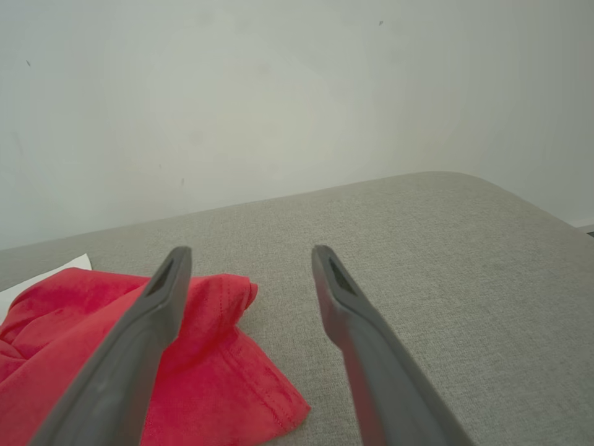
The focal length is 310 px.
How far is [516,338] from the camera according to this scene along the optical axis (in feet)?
0.667

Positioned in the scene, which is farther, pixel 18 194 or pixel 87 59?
pixel 18 194

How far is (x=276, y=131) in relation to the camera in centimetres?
52.7

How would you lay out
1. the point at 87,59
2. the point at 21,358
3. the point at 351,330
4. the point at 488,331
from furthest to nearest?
the point at 87,59 → the point at 488,331 → the point at 21,358 → the point at 351,330

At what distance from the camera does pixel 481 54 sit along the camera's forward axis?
1.703 feet

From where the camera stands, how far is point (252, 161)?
21.49 inches

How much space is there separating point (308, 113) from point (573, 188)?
58.2cm

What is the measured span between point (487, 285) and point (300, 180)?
14.96 inches

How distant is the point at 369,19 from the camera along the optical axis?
47.2 centimetres

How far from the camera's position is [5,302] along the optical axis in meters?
0.261

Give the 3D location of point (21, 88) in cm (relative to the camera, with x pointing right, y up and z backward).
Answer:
(-43.9, 21.7, -42.7)

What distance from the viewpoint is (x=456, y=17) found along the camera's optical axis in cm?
48.8

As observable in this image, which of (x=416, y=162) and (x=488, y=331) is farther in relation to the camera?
(x=416, y=162)

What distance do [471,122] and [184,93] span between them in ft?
1.652

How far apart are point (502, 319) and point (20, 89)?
677 mm

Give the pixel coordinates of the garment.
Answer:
(51,346)

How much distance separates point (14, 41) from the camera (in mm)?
399

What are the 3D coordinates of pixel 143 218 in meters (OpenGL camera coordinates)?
(-0.296, 0.007, -0.561)
